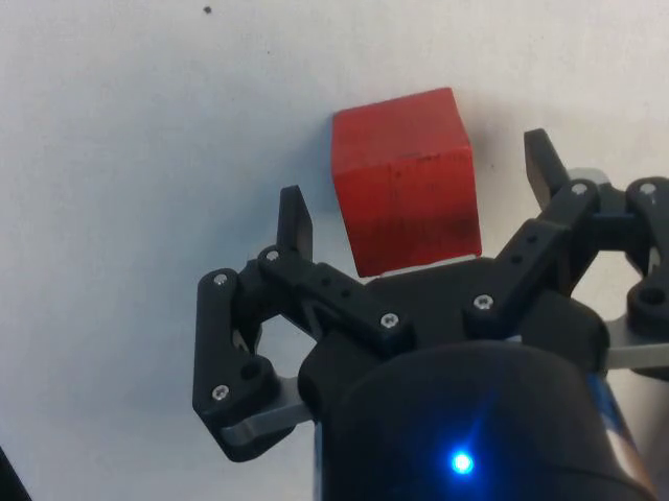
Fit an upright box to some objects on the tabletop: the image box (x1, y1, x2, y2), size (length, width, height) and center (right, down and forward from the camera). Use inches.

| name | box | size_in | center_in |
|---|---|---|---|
| red cube | [331, 89, 481, 277] | [1.8, 1.8, 2.1] | [1.1, -1.1, 9.7] |

